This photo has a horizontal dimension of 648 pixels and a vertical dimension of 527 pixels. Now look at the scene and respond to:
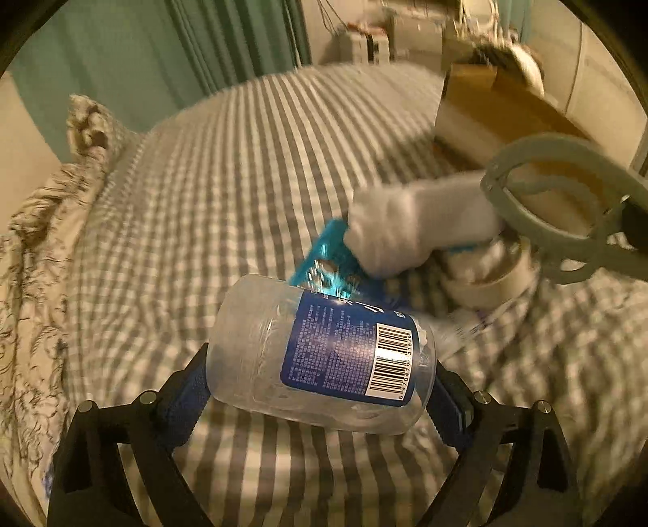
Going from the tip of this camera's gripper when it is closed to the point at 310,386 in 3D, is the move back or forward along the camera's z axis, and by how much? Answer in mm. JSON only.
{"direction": "back", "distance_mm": 46}

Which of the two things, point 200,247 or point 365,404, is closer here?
point 365,404

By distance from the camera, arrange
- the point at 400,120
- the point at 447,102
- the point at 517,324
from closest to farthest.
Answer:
the point at 517,324, the point at 447,102, the point at 400,120

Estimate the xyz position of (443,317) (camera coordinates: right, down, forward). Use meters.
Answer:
(0.101, 0.031, 0.175)

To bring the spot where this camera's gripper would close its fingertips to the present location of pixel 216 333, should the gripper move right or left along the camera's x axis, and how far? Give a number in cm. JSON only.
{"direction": "left", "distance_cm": 3.8}

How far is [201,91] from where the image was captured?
1.41 meters

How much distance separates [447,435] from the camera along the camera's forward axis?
67 mm

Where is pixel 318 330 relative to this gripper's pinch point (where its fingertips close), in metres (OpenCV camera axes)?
(0.002, -0.015, -0.040)

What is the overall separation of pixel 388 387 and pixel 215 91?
88.64 inches

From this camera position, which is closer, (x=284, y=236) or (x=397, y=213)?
(x=397, y=213)

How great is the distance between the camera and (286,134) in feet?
0.95

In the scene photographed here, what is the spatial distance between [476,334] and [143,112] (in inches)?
52.99

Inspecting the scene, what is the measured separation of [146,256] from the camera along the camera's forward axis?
226 millimetres

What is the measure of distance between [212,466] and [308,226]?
8.11 inches

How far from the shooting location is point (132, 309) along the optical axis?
0.20 m

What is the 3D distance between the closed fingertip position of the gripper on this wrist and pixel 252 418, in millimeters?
66

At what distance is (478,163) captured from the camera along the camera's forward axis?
210mm

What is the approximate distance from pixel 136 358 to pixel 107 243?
0.609 ft

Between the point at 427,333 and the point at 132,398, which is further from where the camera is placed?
the point at 132,398

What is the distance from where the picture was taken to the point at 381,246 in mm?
174

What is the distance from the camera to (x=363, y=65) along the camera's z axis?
1.280 feet

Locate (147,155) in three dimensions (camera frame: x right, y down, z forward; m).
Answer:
(-0.303, -0.222, 0.338)

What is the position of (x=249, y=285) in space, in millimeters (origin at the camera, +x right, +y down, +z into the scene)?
(-27, 3, 101)

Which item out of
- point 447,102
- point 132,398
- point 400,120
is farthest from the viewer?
point 400,120

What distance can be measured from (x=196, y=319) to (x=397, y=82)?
487 millimetres

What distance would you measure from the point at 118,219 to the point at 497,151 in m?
0.47

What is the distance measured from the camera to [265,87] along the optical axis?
37.8 centimetres
